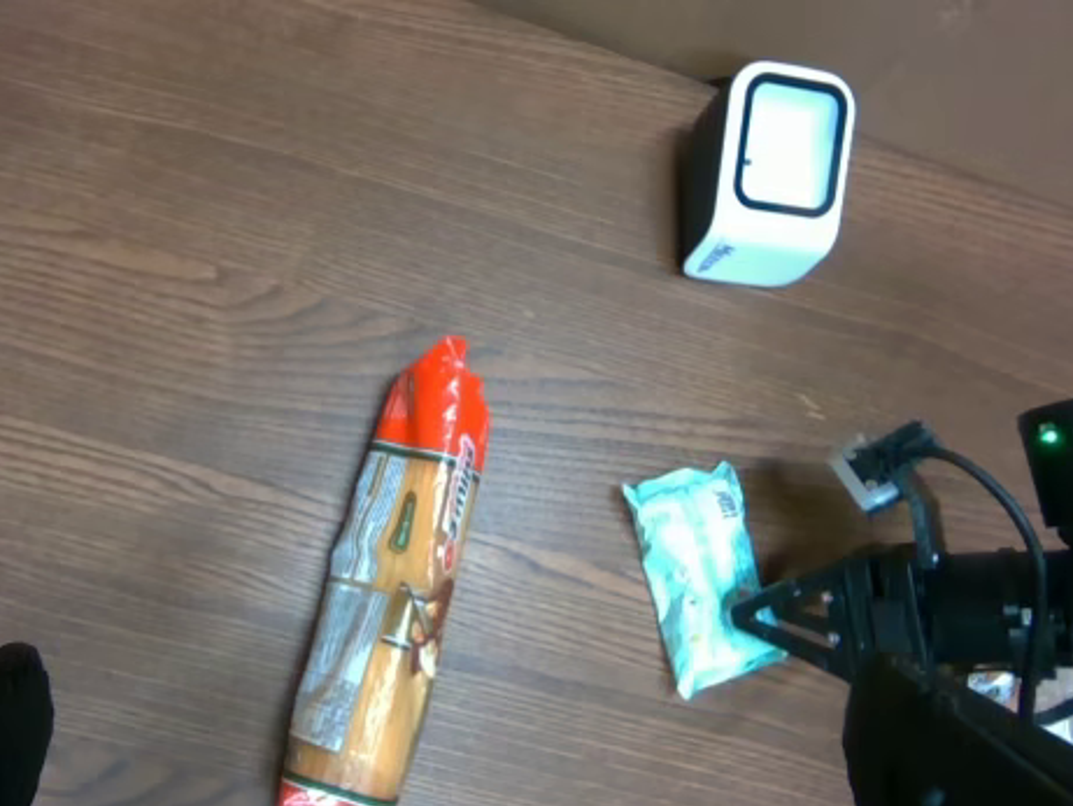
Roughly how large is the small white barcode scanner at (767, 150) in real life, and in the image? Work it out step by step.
Real span ≈ 13.8 cm
Edge pixels: (749, 283), (780, 64)
Span in pixels = sqrt((780 - 749)^2 + (283 - 64)^2) = 221 px
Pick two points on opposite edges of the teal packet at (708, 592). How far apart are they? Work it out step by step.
Real span ≈ 12.9 cm
Edge pixels: (677, 470), (730, 676)
Span in pixels = sqrt((730 - 677)^2 + (676 - 470)^2) = 213 px
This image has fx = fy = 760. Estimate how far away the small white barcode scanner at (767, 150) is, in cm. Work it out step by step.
Distance = focal length * real span / span in pixels = 760 * 13.8 / 221 = 47.5 cm
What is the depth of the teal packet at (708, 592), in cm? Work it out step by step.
Distance = focal length * real span / span in pixels = 760 * 12.9 / 213 = 46.0 cm
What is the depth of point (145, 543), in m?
0.423
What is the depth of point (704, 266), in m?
0.513
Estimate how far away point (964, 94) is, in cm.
53.6
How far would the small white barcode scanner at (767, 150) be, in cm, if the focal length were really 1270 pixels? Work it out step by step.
Distance = focal length * real span / span in pixels = 1270 * 13.8 / 221 = 79.3 cm
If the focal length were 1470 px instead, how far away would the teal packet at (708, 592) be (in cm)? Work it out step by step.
Distance = focal length * real span / span in pixels = 1470 * 12.9 / 213 = 89.0 cm
